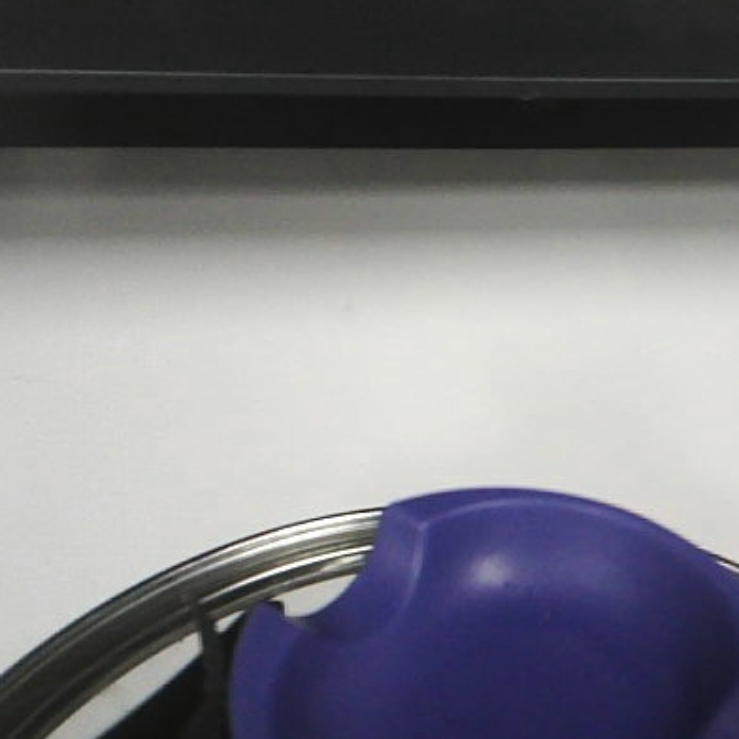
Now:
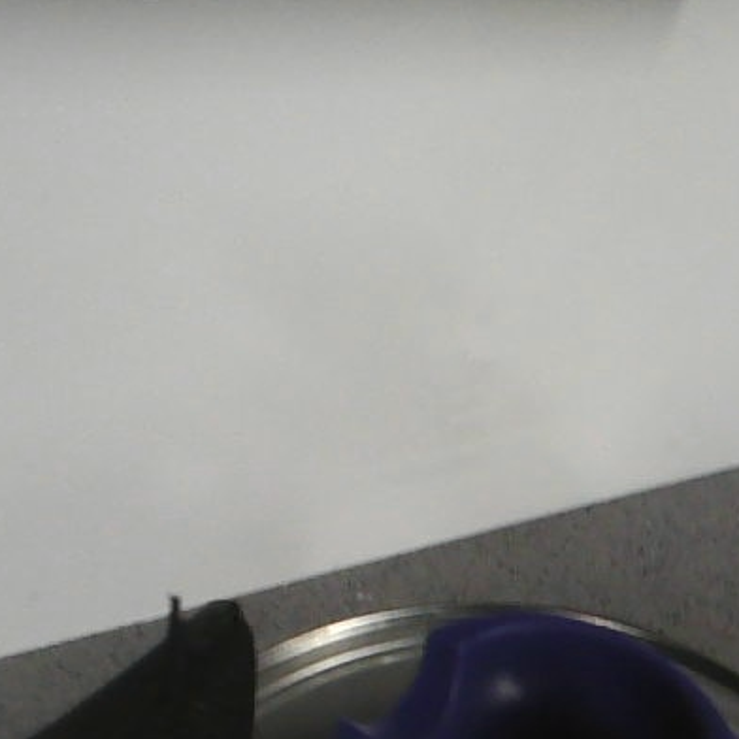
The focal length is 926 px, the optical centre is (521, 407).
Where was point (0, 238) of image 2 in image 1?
[543, 414]
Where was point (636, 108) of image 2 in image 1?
out of view
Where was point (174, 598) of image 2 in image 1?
hidden
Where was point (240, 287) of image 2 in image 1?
[695, 457]
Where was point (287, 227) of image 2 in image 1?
out of view
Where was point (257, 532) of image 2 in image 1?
hidden
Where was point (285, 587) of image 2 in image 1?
hidden
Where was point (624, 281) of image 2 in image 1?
out of view
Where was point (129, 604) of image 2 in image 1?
hidden
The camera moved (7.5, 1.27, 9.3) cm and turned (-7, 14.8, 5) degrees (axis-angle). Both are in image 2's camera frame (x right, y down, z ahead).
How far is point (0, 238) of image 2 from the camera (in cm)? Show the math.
In image 1: (543, 414)
Lens distortion: small
With the camera's turn undone = (543, 414) rotated by (7, -14.8, -5) degrees = (295, 307)
Shift in x = 295 - 0 = 295 px
Pixels from centre = 295 - 521 = -226 px
Depth = (focal length * move right - pixels from centre * move ahead) / shift = (926 * 7.5 - (-226) * 9.3) / 295 = (6945 - (-2101.8)) / 295 = 9046.8 / 295 = 30.7 cm
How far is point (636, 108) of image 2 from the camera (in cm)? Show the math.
In image 1: out of view, so can't triangulate
Depth ~ 39.9 cm
